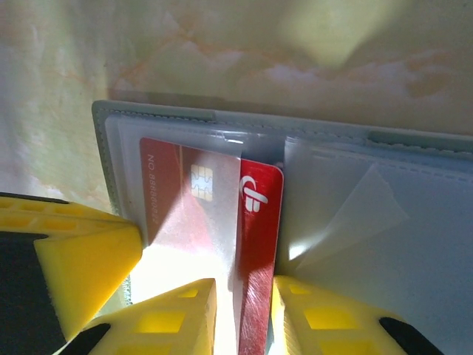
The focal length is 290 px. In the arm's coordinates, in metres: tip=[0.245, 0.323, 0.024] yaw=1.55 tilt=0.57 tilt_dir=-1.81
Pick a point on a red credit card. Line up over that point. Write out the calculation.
Red credit card: at (260, 222)
Where the gripper would land: (248, 285)
Gap right in the picture ≈ 0.004 m
Gap up in the picture ≈ 0.025 m
Picture right, in the arm's axes = (cos(yaw), sin(yaw)) = (cos(1.55), sin(1.55)) = (0.021, 1.000)
Picture up, in the arm's axes = (-sin(yaw), cos(yaw)) = (-1.000, 0.021)
Move = gap right * picture right + gap up * picture up = 0.004 * (0.021, 1.000) + 0.025 * (-1.000, 0.021) = (-0.025, 0.005) m
Target = tip + move = (0.245, 0.323) + (-0.025, 0.005) = (0.220, 0.328) m
Length of the move = sqrt((-0.025)^2 + 0.005^2) = 0.025 m
Lined up already (within 0.02 m)? 0.025 >= 0.02, so no
